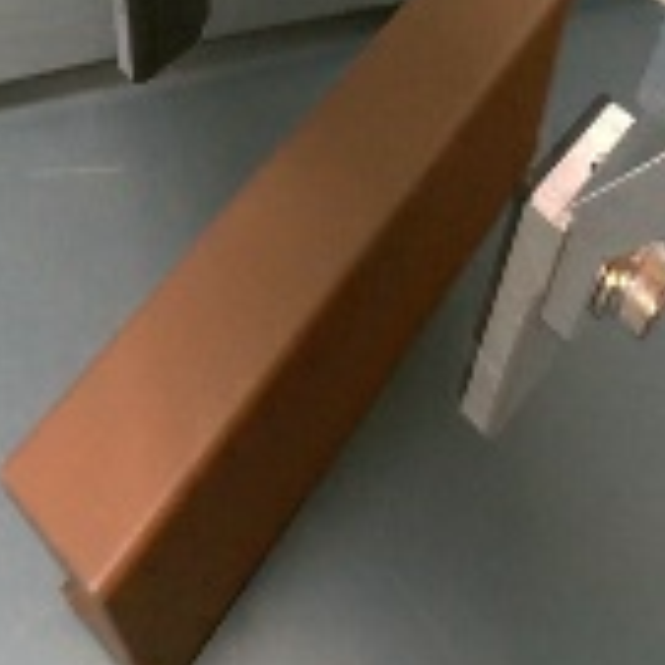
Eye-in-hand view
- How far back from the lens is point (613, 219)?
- 4.3 inches
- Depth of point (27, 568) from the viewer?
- 6.7 inches
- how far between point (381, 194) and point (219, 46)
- 4.3 inches
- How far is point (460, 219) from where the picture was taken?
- 7.4 inches
